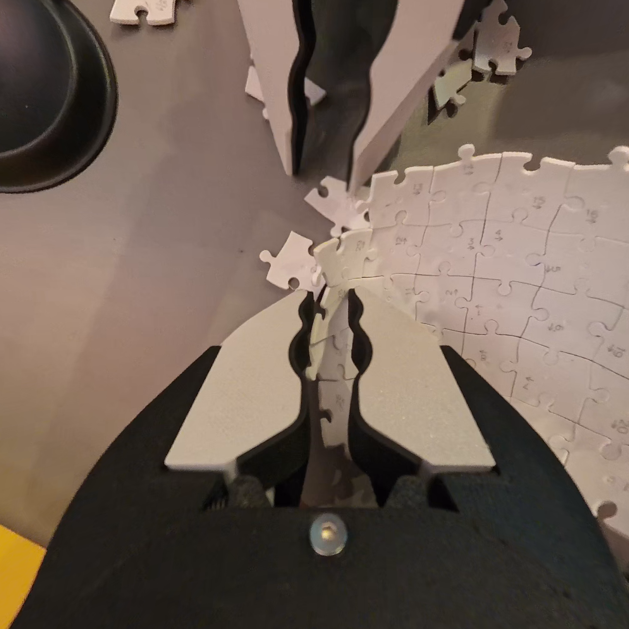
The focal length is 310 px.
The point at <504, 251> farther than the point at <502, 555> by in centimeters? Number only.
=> 8.0
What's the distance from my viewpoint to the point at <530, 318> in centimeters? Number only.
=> 12.5
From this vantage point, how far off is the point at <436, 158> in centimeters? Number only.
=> 15.4
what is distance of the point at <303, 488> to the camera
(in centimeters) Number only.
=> 15.9
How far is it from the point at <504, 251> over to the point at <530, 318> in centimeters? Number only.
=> 3.0
